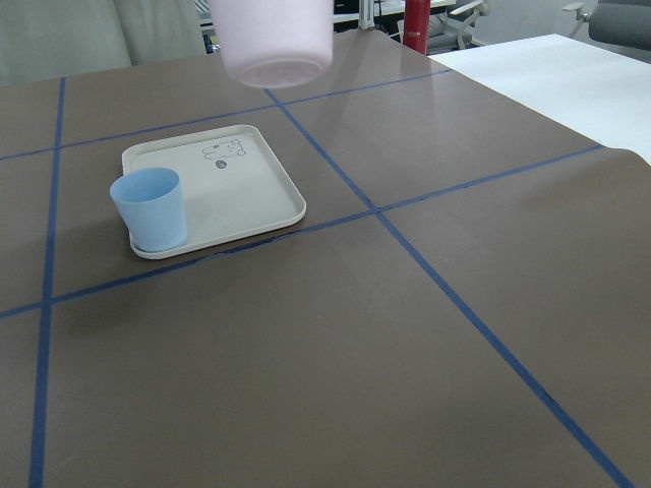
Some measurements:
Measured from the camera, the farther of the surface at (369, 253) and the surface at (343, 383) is the surface at (369, 253).
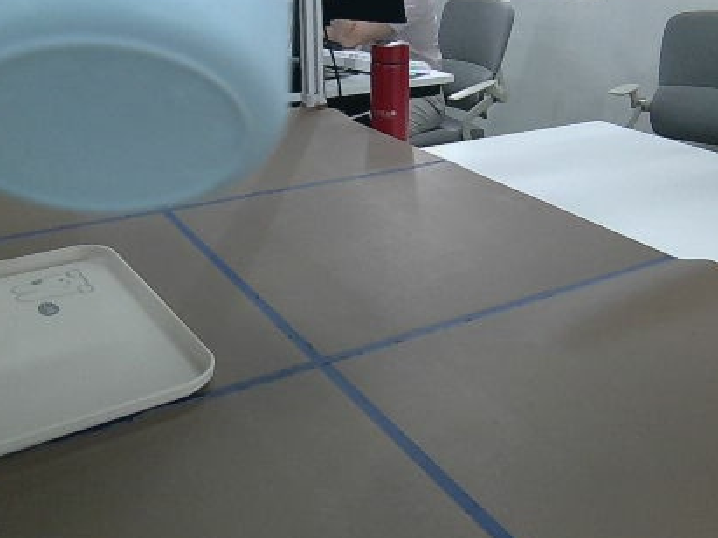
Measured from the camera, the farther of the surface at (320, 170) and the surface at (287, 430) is the surface at (320, 170).
